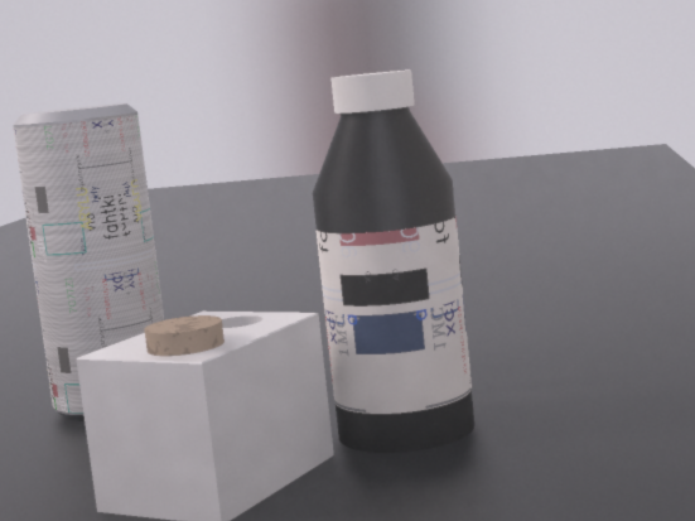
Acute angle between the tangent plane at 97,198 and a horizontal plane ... 90 degrees
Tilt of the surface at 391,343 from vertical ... 0 degrees
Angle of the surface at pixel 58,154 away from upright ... 0 degrees
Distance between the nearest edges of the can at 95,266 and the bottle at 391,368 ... 100 mm
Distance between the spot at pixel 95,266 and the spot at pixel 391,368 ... 151 mm
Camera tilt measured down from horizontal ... 9 degrees
